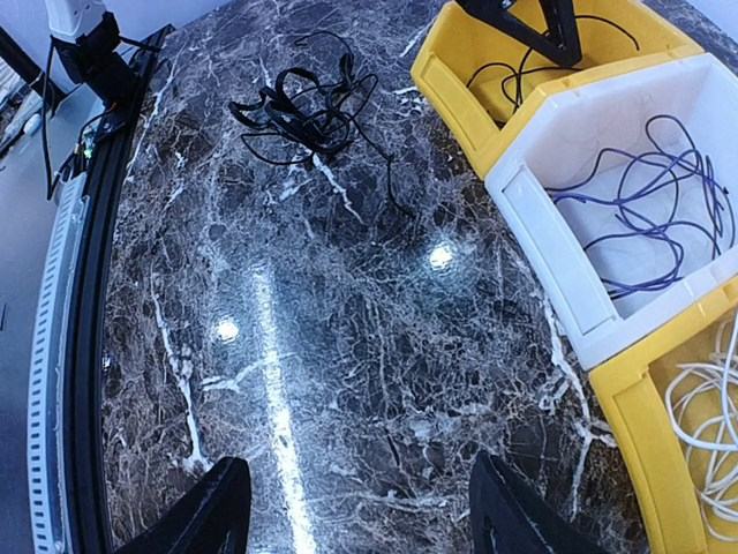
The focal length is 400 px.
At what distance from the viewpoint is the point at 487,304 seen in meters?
0.218

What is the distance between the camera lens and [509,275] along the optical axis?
220 millimetres

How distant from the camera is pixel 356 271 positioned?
0.817 ft

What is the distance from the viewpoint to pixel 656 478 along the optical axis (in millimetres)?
122

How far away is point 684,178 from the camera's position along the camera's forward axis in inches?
7.93

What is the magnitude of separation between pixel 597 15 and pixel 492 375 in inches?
11.51

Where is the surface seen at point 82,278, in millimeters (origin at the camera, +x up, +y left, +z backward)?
(-1, 277, -331)

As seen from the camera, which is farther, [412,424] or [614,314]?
[412,424]

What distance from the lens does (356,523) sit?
0.186m

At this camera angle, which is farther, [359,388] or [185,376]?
[185,376]

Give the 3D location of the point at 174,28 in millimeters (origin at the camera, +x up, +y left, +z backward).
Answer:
(459, 338, -575)

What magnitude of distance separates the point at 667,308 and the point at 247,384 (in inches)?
9.09

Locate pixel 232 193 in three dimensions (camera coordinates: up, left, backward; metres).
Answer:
(0.070, 0.104, -0.311)

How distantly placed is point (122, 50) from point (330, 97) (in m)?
0.581

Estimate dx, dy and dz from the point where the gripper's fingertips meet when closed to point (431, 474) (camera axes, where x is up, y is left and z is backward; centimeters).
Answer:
(-5.1, -3.8, -9.4)

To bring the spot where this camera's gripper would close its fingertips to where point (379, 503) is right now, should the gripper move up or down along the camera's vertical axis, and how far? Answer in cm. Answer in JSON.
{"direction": "down", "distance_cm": 6.9}

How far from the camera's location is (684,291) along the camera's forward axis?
11.9cm

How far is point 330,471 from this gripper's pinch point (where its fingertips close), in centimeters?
12.3

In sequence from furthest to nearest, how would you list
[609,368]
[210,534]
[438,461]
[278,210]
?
1. [278,210]
2. [438,461]
3. [609,368]
4. [210,534]

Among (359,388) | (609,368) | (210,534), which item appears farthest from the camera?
(359,388)

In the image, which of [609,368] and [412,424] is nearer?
[609,368]

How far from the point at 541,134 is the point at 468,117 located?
5.8cm

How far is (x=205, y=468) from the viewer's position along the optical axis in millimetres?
221

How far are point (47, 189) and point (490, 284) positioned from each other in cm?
53.8

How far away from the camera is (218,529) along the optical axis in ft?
0.249

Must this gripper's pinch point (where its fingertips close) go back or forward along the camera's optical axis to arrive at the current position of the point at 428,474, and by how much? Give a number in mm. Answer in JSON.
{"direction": "forward", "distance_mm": 94}

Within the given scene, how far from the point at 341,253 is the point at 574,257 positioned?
5.69 inches
